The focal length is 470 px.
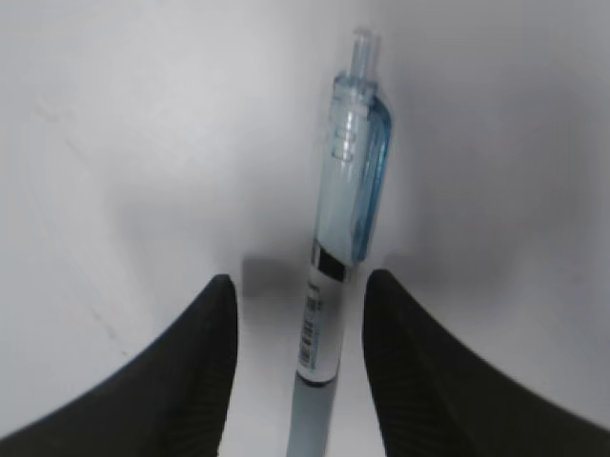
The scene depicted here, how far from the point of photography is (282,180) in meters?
0.120

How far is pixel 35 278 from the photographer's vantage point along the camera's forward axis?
0.422ft

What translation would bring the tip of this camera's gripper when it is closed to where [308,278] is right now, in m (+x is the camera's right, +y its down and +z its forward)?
(0.002, -0.007, 0.004)

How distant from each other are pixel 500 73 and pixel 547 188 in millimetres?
33

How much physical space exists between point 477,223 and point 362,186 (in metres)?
0.035

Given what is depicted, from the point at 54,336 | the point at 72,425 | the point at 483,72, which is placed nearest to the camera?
the point at 72,425

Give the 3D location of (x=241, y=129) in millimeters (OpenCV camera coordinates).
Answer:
(-16, -20, 116)

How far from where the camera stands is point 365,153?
11.1 centimetres

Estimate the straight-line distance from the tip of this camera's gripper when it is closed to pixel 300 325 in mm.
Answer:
14

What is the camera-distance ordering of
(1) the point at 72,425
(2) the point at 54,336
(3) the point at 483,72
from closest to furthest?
1. (1) the point at 72,425
2. (3) the point at 483,72
3. (2) the point at 54,336

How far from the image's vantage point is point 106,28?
0.109 m

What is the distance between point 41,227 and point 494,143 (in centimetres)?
11.9

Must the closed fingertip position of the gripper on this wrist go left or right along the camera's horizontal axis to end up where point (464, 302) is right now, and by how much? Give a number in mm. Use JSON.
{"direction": "right", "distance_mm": 46}

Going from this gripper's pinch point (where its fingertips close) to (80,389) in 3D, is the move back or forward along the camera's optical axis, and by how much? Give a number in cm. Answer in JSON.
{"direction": "forward", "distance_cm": 1.9}

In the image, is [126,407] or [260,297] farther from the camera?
[260,297]

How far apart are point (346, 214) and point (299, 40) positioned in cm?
4.3

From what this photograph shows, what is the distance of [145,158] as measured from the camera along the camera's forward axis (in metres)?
0.119

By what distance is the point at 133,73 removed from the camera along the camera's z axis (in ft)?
0.369

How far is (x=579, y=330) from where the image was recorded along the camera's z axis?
135 millimetres

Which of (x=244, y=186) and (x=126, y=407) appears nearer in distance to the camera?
(x=126, y=407)

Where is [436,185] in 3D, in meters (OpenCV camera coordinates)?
(0.034, -0.007, 0.121)

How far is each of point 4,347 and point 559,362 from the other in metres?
0.161

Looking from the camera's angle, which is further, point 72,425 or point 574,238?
point 574,238

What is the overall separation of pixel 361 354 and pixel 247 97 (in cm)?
8.0

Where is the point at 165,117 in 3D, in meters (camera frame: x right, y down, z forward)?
(-0.035, -0.023, 0.116)

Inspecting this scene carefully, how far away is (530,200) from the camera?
12.3 centimetres

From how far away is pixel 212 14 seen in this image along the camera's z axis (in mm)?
108
